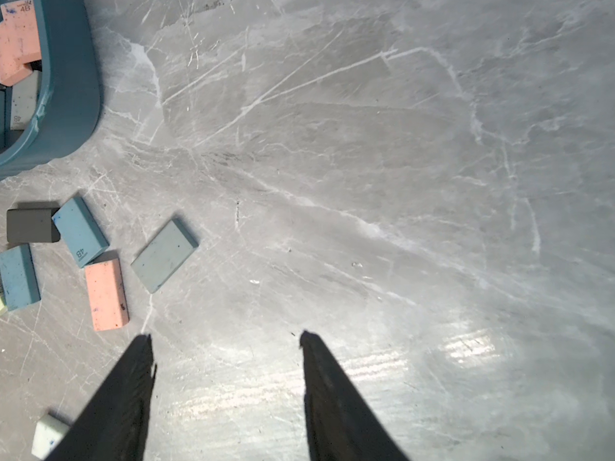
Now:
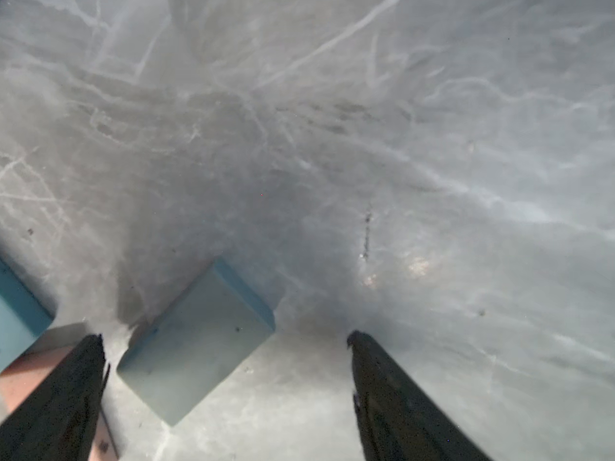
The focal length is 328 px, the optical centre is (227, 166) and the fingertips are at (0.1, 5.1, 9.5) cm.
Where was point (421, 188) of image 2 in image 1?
[259, 189]
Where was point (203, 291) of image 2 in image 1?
[167, 229]
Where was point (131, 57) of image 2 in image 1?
[149, 135]
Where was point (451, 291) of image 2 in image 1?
[275, 238]
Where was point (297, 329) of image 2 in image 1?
[209, 255]
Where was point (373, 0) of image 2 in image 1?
[237, 113]
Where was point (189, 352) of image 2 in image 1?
[159, 256]
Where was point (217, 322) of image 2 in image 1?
[170, 242]
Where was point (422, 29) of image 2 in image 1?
[256, 124]
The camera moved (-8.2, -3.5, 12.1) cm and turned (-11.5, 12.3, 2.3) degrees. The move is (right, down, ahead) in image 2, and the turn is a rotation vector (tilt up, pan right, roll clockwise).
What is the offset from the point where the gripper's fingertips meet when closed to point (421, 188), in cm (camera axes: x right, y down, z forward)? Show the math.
Match in image 1: (259, 189)
Lens distortion: small
With the camera's turn undone = (259, 189) rotated by (11.5, -12.3, -2.3) degrees = (188, 123)
Disparity in x = 188 - 421 = -233 px
Pixels from centre = 188 - 227 = -39 px
Depth = (focal length × move right - pixels from centre × move ahead) / disparity = (328 × (-8.2) - (-39) × 12.1) / (-233) = (-2689.6 - (-471.9)) / (-233) = -2217.7 / (-233) = 9.5 cm
Right of the camera = (x - centre x) × depth / focal length = (421 - 227) × 9.5 / 328 = 5.6 cm
Down from the camera = (y - centre y) × depth / focal length = (188 - 166) × 9.5 / 328 = 0.6 cm
From the fingertips = (right, down, depth) - fingertips = (5.6, 0.6, 9.5) - (0.1, 5.1, 9.5) = (5.5, -4.5, 0.0) cm
Would the fingertips close on that exact spot? no
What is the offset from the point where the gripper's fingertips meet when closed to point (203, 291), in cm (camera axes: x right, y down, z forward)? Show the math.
Match in image 1: (167, 229)
Lens distortion: small
With the camera's turn undone = (167, 229) rotated by (11.5, -12.3, -2.3) degrees = (93, 168)
Disparity in y = 168 - 291 = -123 px
Pixels from centre = 168 - 166 = 2 px
Depth = (focal length × move down - pixels from centre × move ahead) / disparity = (328 × (-3.5) - 2 × 12.1) / (-123) = (-1148 - 24.2) / (-123) = -1172.2 / (-123) = 9.5 cm
Right of the camera ≈ -0.7 cm
Down from the camera ≈ 3.4 cm
From the fingertips = (right, down, depth) - fingertips = (-0.7, 3.4, 9.5) - (0.1, 5.1, 9.5) = (-0.8, -1.7, 0.0) cm
Would the fingertips close on that exact spot? maybe
